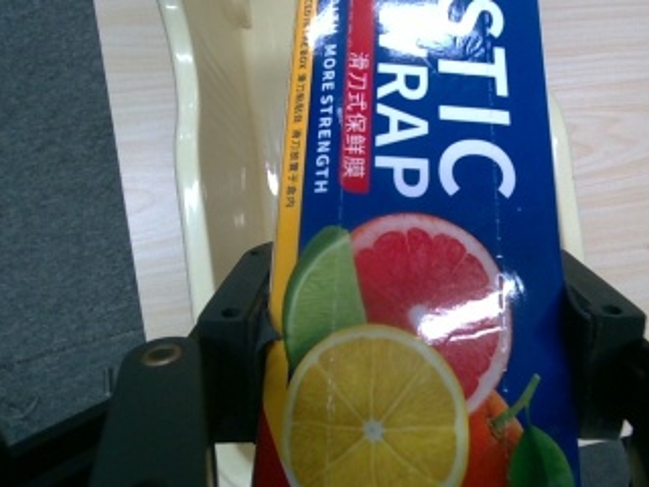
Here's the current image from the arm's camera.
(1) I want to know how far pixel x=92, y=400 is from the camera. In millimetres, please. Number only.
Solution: 1015
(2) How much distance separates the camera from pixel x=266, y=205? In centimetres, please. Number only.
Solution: 32.9
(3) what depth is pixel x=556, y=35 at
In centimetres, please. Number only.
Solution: 34.6
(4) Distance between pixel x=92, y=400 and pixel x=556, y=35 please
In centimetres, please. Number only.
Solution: 110.1
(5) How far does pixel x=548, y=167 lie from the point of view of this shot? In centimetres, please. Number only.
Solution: 8.6
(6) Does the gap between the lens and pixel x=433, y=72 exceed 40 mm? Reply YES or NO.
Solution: YES.
